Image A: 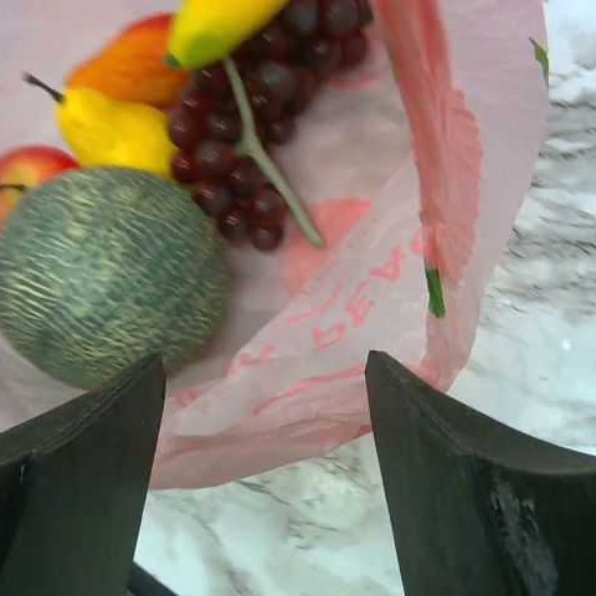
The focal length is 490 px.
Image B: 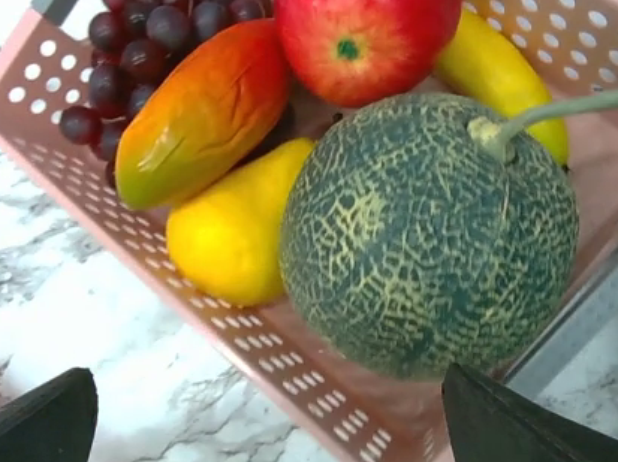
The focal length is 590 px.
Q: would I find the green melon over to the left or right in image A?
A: left
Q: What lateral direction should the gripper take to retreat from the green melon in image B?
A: left
